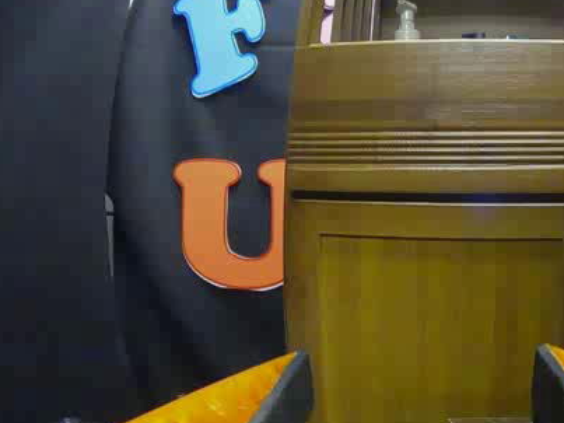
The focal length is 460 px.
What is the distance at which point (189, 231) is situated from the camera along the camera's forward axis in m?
0.955

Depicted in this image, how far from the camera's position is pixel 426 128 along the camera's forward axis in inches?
13.71

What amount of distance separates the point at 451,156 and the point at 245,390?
28.3 centimetres

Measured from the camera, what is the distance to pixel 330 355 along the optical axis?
392 millimetres

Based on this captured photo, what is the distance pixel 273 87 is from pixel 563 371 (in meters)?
0.863

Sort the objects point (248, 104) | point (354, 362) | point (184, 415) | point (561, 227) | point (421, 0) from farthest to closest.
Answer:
point (248, 104), point (421, 0), point (354, 362), point (561, 227), point (184, 415)

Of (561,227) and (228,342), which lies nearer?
(561,227)

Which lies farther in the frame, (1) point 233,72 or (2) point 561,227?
(1) point 233,72

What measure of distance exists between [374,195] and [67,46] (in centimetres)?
79.6

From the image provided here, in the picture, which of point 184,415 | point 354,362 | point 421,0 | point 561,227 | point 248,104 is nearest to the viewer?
point 184,415

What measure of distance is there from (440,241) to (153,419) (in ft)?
0.964

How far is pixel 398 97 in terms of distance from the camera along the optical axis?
0.357 metres

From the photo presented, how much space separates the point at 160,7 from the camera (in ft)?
3.171

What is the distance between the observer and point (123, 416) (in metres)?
0.891

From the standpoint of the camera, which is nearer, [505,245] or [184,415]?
[184,415]

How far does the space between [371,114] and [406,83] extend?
0.141 ft

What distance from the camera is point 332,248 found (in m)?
0.378

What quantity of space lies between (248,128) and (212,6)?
0.348 m

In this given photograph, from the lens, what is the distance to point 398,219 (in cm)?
35.6

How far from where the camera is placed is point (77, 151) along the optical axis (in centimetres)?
86.3

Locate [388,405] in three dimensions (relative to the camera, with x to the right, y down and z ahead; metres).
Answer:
(0.084, 0.210, 0.382)

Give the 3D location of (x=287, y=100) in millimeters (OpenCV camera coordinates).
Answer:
(5, -253, 889)

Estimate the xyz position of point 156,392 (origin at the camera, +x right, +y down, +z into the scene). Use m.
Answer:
(-0.353, 0.511, 1.028)
